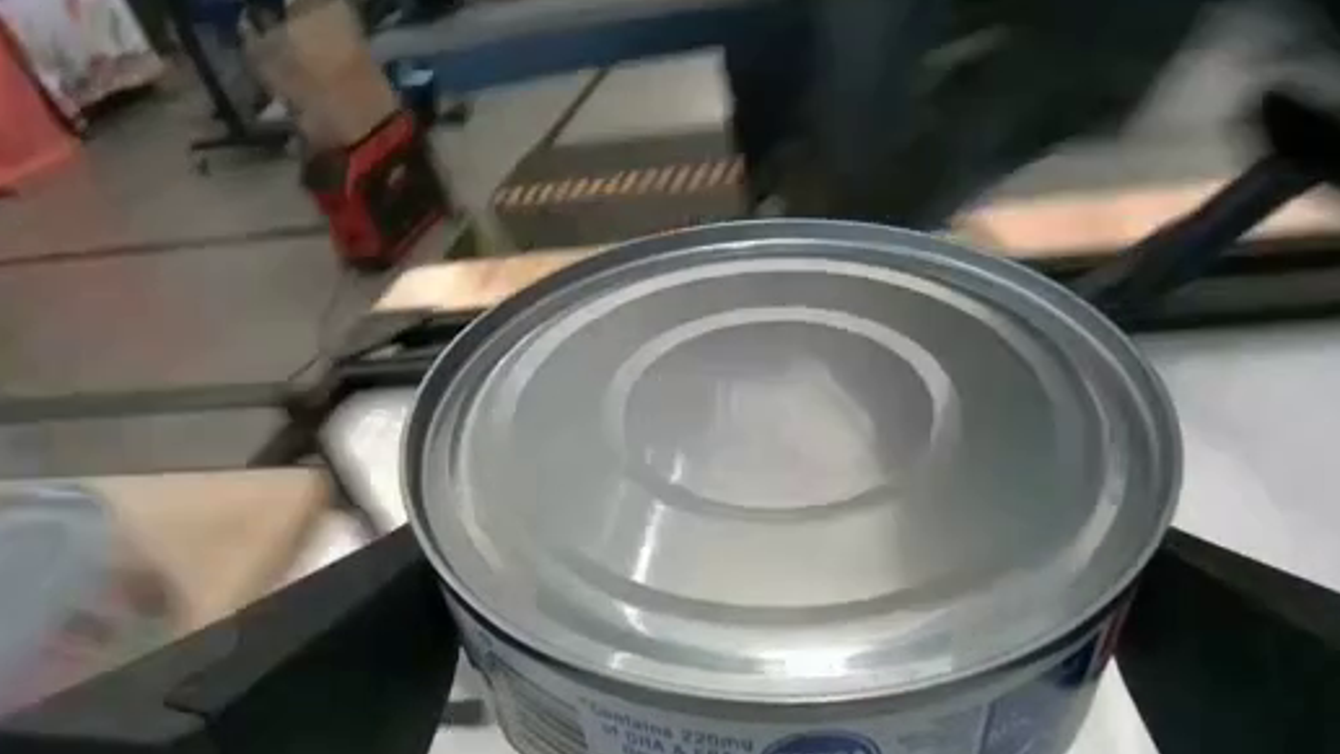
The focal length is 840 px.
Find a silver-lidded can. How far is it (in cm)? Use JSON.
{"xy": [791, 446], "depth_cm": 9.4}
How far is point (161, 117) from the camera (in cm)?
473.4
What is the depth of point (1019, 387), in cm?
9.6
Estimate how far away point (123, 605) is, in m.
0.214
